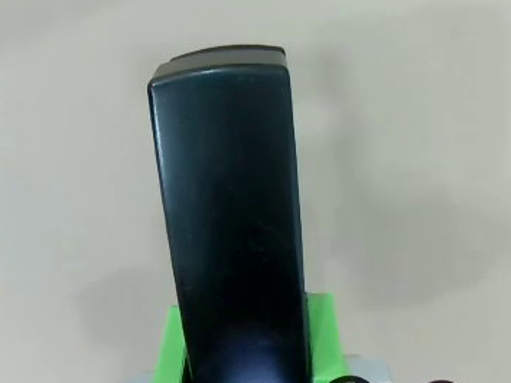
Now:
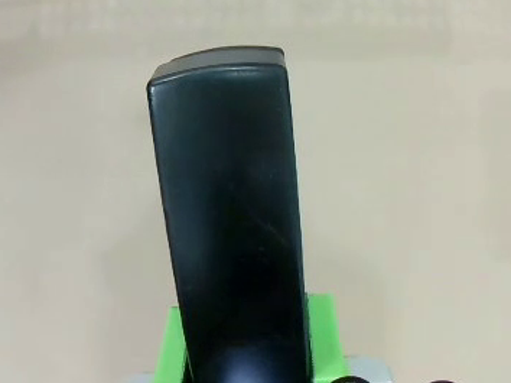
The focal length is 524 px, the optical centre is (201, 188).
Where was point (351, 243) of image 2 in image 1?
[487, 233]
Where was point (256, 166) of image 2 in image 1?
moved
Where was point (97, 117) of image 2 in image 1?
[28, 138]
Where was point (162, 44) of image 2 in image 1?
out of view
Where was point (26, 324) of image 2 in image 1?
out of view
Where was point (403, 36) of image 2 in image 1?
out of view
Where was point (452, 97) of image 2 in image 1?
out of view
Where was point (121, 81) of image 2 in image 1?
[48, 69]
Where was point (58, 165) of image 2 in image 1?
out of view
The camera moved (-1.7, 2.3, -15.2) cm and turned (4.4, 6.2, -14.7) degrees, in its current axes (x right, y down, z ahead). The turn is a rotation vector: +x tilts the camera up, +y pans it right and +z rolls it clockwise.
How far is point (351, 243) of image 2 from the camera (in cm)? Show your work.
Same point in image 1: (487, 233)
Lens distortion: too large to triangulate
Depth: about 36.1 cm
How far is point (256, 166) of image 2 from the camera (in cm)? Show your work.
Same point in image 1: it moved, so can't triangulate
Depth: about 10.0 cm
